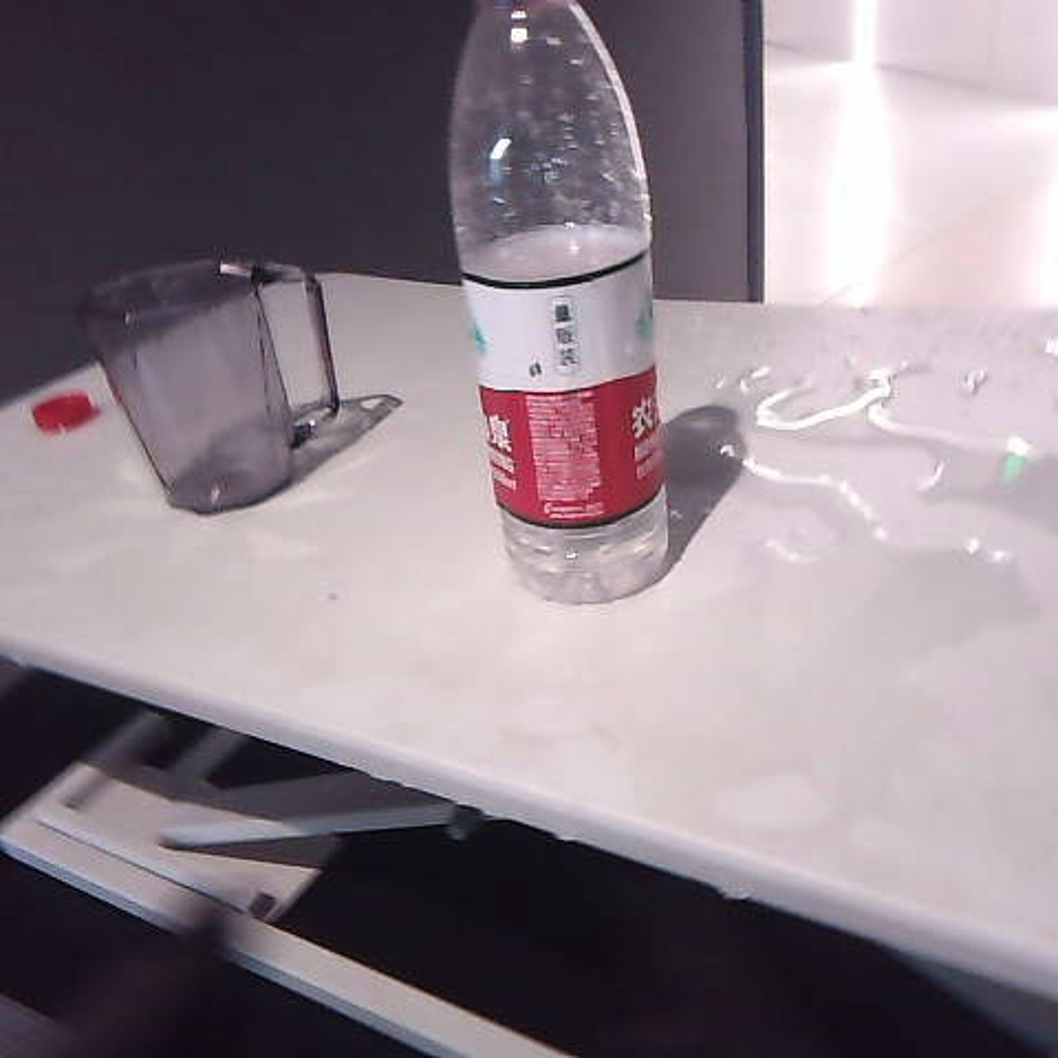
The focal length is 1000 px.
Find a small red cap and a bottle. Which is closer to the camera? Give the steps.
Small red cap: at (71, 408), depth ≈ 61.1 cm
Bottle: at (552, 208), depth ≈ 31.5 cm
Comparison: 31.5 < 61.1
Closer to the camera: bottle
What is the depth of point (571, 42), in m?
0.306
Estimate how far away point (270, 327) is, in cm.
48.2
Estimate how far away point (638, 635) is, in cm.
37.0
